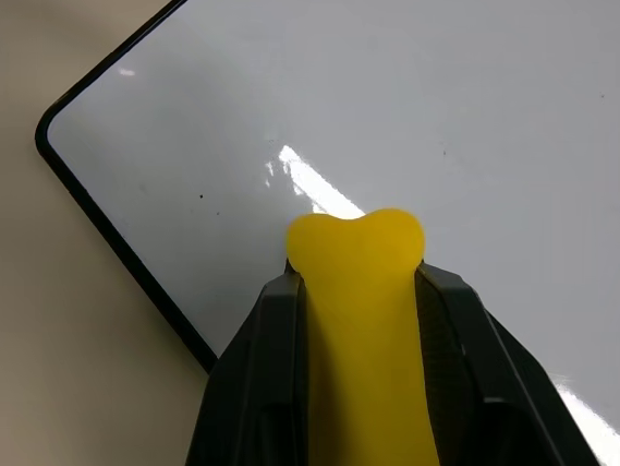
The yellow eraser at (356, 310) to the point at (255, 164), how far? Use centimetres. 5.9 centimetres
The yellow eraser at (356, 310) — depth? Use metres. 0.093 metres
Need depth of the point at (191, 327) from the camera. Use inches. 4.6 inches
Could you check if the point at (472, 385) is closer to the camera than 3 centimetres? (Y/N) N
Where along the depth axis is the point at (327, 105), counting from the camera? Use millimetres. 133 millimetres
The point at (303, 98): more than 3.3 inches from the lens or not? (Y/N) Y
